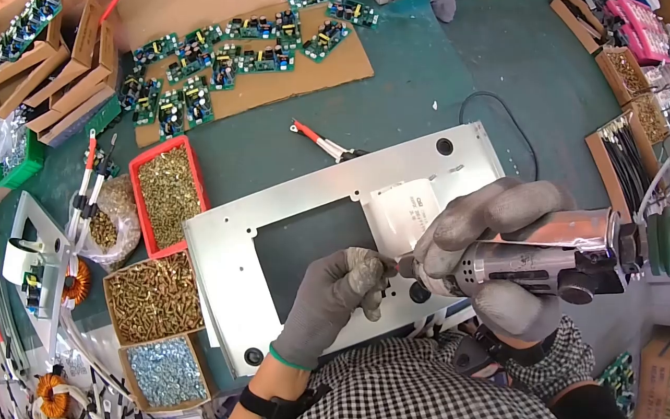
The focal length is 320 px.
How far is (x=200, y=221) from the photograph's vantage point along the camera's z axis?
415 mm

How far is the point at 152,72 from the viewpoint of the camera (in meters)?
0.614

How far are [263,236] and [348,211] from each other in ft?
0.520

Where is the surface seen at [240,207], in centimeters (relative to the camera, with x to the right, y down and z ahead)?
(-12.6, -0.2, 41.9)

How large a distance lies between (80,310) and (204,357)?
333mm

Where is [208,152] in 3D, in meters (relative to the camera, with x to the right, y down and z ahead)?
(-0.248, -0.113, 0.590)

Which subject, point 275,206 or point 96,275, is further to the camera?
point 96,275

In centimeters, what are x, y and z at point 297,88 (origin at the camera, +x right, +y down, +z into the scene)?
(-7.3, -24.2, 60.5)

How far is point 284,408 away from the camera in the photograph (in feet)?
0.942

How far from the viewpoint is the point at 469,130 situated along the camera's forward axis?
44.2 centimetres

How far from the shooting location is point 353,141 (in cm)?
58.8

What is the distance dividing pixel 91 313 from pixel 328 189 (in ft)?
1.930

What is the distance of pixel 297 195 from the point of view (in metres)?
0.422

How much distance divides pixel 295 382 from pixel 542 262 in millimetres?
269

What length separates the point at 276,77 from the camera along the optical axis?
0.609 m

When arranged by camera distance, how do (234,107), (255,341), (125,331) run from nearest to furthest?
(255,341)
(125,331)
(234,107)

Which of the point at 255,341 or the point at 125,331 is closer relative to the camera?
the point at 255,341

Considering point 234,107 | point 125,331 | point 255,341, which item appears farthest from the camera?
point 234,107

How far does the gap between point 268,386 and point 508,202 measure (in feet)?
0.918

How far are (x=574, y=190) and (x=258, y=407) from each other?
2.383ft

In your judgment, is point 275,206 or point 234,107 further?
point 234,107

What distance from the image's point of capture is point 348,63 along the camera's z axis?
2.019 ft

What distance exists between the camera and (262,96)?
0.606m
